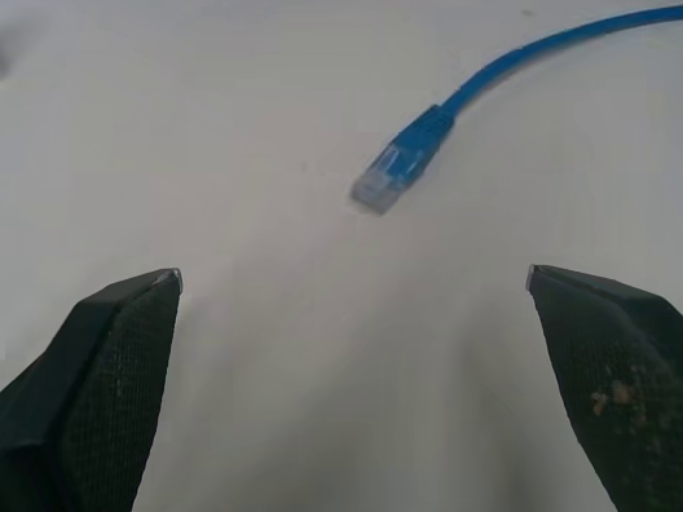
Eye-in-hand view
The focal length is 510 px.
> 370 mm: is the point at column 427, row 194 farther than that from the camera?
No
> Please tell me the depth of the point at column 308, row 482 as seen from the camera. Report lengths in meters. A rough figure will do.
0.11 m
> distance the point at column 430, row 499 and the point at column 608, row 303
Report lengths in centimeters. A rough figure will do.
6 cm
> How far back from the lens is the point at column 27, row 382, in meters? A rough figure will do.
0.06 m
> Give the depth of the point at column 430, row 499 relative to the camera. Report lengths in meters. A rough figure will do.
0.11 m
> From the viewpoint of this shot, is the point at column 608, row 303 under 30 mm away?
No
